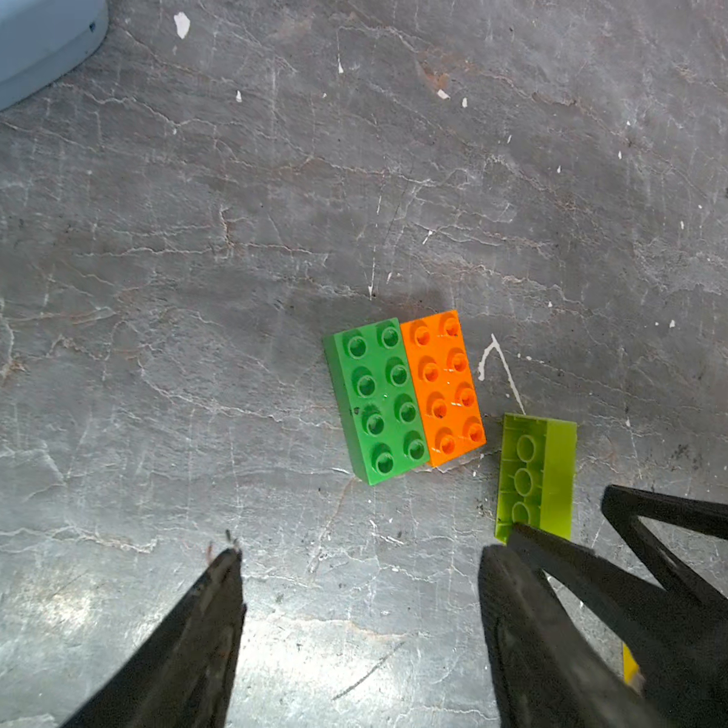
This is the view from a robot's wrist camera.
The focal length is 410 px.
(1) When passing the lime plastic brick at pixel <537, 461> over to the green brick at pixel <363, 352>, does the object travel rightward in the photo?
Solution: No.
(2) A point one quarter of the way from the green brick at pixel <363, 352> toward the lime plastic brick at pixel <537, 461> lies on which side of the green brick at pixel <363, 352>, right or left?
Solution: Right.
